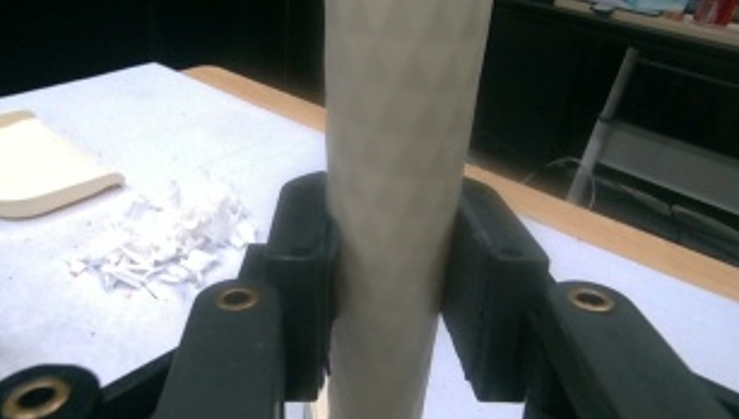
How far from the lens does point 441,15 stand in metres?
0.067

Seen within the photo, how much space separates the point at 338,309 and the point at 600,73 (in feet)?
5.646

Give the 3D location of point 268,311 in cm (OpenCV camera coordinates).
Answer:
(-1.3, 1.3, 6.8)

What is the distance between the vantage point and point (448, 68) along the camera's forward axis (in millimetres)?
72

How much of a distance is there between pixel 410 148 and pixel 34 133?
0.552 metres

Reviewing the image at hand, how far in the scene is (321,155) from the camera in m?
0.545

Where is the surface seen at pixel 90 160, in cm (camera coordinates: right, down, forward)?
(-26.1, -4.6, 47.4)

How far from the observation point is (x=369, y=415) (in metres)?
0.109

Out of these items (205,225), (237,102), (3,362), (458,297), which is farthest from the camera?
(237,102)

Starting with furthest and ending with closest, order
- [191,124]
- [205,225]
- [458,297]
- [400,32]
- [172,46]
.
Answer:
1. [172,46]
2. [191,124]
3. [205,225]
4. [458,297]
5. [400,32]

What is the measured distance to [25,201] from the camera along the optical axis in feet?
1.252

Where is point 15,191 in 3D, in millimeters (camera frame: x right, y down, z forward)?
(-294, -15, 417)

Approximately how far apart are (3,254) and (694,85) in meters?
1.661

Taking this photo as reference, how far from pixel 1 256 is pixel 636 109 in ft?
5.414

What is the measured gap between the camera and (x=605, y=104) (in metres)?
1.624

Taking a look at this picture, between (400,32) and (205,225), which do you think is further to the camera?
(205,225)

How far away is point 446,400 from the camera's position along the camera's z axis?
30.6 centimetres

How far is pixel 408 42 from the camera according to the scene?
6.8 cm

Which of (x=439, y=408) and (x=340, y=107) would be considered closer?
(x=340, y=107)

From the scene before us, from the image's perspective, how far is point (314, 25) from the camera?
153.1 cm

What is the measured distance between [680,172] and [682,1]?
1.969 feet

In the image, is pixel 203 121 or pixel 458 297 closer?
pixel 458 297

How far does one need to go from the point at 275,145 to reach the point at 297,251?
0.486 metres
